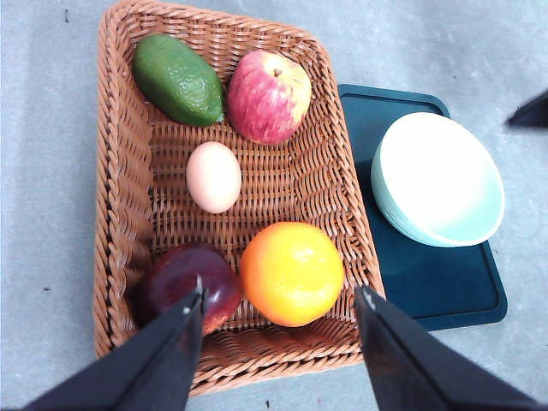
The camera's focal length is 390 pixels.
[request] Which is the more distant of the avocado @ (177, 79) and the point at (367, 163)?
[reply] point at (367, 163)
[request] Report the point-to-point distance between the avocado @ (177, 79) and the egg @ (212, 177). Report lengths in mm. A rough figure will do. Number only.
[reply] 83
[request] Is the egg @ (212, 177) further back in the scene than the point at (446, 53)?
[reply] No
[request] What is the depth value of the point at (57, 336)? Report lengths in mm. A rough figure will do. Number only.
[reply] 269
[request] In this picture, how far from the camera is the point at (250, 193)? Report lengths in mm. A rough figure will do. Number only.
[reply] 350
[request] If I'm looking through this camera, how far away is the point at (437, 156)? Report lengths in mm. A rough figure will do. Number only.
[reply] 426
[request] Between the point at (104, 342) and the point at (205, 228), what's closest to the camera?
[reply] point at (104, 342)
